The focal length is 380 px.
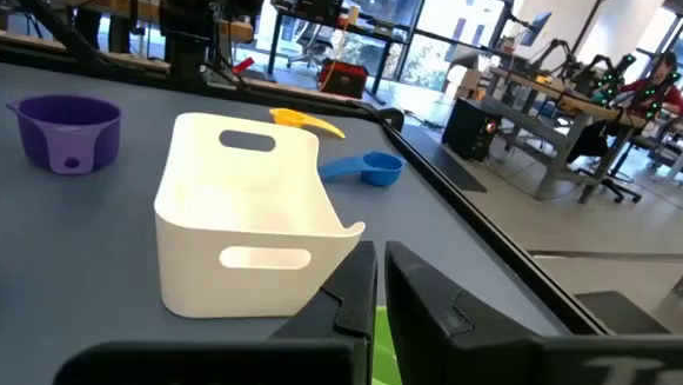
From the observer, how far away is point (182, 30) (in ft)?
2.048

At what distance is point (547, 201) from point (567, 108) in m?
0.821

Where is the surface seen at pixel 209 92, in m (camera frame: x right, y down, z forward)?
(-0.232, -0.176, 0.686)

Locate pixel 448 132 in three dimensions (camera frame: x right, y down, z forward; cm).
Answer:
(119.2, -66.6, 428.7)

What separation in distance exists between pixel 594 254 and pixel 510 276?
2.865 metres

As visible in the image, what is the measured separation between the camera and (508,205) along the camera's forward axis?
311.8cm

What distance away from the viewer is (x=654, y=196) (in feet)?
14.289

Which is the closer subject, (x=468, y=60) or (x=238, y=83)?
(x=238, y=83)

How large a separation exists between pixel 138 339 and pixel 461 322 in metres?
0.228

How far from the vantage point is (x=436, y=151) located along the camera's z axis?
3960 mm

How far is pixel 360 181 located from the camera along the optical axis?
20.16 inches

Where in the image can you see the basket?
(254,227)

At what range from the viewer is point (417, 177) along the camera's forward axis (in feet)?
1.923

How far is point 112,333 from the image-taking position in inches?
9.03

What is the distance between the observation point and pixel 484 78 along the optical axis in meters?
4.576

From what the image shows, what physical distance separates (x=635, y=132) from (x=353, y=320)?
441.7cm

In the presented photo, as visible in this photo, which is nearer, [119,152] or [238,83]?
[119,152]

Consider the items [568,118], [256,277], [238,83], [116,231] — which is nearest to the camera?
[256,277]
